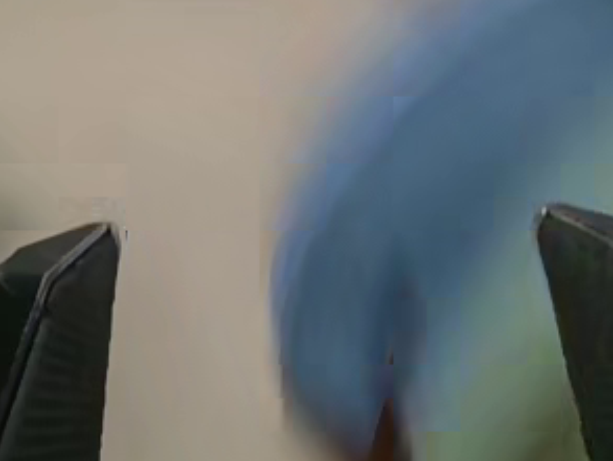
Find the distance between point column 601, row 319 and point column 26, row 357.
A. 0.090 meters B. 0.058 meters
Answer: B
Let me check the distance from point column 30, row 346 to point column 32, row 288.
Answer: 0.007 meters
If I'm looking through this camera, how far away is point column 30, row 346?
A. 0.040 meters B. 0.069 meters
Answer: B
Is point column 601, row 319 farther from the camera than point column 26, row 357, or is it the other way around?
A. point column 601, row 319 B. point column 26, row 357
Answer: A
Tell me how far into the scene point column 32, row 288 sits, measured from the camera.
A. 0.044 meters B. 0.026 meters C. 0.016 meters D. 0.074 meters
Answer: D
